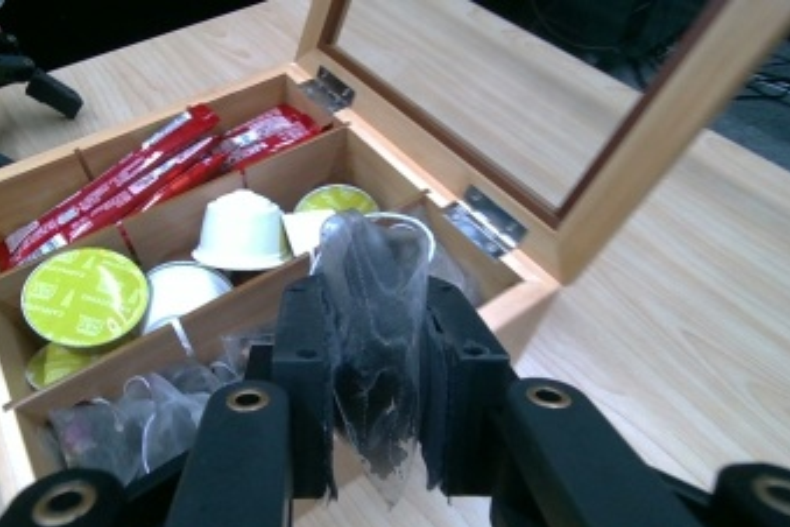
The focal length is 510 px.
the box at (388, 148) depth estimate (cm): 27.8
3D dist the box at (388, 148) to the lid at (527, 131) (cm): 7.3
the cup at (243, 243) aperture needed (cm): 4.1
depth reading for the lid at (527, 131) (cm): 23.9
